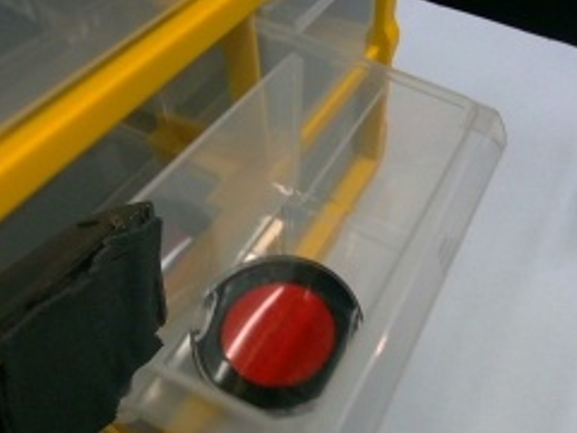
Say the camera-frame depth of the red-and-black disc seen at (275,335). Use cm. About 19.1 centimetres
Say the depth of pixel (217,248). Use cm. About 19.3 centimetres
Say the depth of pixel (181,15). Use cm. About 16.5 centimetres
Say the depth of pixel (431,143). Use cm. About 18.3 centimetres
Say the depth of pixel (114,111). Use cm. About 14.8 centimetres
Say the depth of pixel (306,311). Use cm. About 19.6 centimetres
